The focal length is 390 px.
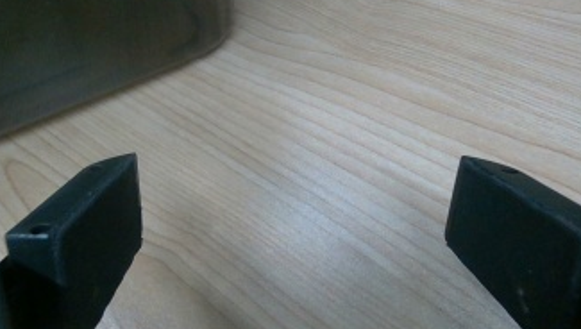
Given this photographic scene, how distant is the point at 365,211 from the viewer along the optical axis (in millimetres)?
133

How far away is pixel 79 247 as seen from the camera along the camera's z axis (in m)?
0.064

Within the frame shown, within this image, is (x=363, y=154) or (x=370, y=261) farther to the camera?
(x=363, y=154)

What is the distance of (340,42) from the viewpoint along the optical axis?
0.183 meters

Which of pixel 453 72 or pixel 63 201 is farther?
pixel 453 72

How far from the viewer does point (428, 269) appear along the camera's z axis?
12.3cm

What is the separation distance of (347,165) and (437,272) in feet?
0.150

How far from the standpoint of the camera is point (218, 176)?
0.463 ft

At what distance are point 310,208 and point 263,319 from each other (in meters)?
0.039

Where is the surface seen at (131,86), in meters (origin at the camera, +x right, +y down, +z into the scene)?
(-0.071, -0.035, 0.167)

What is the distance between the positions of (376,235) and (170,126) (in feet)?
0.293

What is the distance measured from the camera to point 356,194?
13.7 cm

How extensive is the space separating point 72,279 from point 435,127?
13.4 centimetres

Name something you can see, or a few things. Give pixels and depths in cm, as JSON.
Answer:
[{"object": "translucent wall", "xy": [56, 43], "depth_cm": 13.5}]

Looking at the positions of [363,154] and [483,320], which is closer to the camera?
[483,320]

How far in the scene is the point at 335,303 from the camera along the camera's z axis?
116 mm

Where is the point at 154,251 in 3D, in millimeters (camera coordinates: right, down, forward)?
(-45, 28, 124)

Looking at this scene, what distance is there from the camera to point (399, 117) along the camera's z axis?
157 mm
